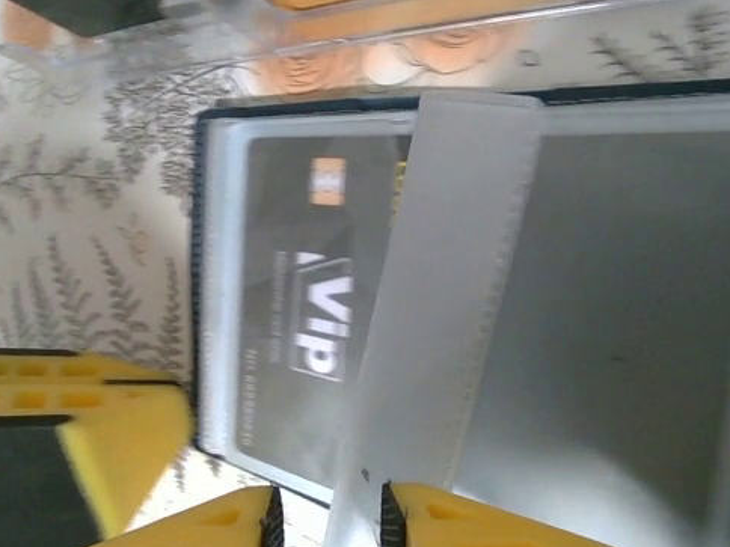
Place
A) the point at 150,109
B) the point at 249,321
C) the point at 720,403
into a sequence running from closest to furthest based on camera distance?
the point at 720,403 < the point at 249,321 < the point at 150,109

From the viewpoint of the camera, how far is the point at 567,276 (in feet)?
0.394

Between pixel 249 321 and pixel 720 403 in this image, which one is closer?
pixel 720 403

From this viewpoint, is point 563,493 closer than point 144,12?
Yes

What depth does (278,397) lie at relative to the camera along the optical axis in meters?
0.153

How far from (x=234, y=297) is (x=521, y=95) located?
8.9cm

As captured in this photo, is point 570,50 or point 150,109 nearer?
point 570,50

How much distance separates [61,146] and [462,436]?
186 mm

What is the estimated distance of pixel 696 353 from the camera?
110mm

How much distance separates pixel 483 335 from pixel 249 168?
0.077 metres

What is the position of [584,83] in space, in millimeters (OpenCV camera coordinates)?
(43, -38, 120)

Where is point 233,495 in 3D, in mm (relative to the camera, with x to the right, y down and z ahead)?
(-19, 32, 84)

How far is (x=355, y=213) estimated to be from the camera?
0.139 meters

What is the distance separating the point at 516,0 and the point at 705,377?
8.2 cm

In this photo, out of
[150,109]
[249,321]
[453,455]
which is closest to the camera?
[453,455]

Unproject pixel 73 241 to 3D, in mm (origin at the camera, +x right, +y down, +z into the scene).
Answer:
(-112, -12, 218)

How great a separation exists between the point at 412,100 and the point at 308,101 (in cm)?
3.2

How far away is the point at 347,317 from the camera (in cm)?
14.0

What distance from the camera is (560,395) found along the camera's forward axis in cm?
12.0

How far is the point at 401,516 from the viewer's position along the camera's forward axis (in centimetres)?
7.9

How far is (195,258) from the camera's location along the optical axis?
0.180m

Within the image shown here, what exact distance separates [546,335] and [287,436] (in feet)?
0.232

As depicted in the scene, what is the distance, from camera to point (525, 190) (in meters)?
0.123
